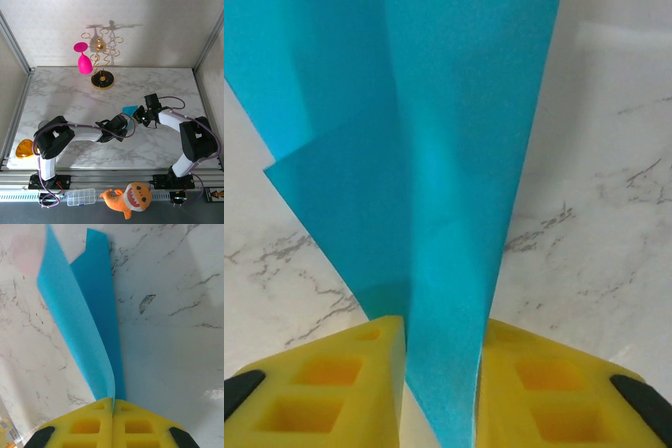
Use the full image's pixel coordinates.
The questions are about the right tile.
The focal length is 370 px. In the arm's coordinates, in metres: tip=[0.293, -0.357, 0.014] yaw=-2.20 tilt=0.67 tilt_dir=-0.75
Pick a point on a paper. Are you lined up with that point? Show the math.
Paper: at (455, 186)
Going straight down, the gripper lands at: (436, 334)
Error right in the image ≈ 0.006 m
Error up in the image ≈ 0.040 m
Image right, in the arm's axes = (cos(yaw), sin(yaw)) = (cos(-2.20), sin(-2.20)) = (-0.589, -0.808)
Image up, in the arm's axes = (-sin(yaw), cos(yaw)) = (0.808, -0.589)
Move = error right · image right + error up · image up = 0.006 · (-0.589, -0.808) + 0.040 · (0.808, -0.589) = (0.029, -0.028) m
Target = tip + move = (0.293, -0.357) + (0.029, -0.028) = (0.322, -0.385) m
Distance to move = √(0.029² + (-0.028)²) = 0.040 m
Lined up (within 0.02 m)? 0.040 ≥ 0.02, so no
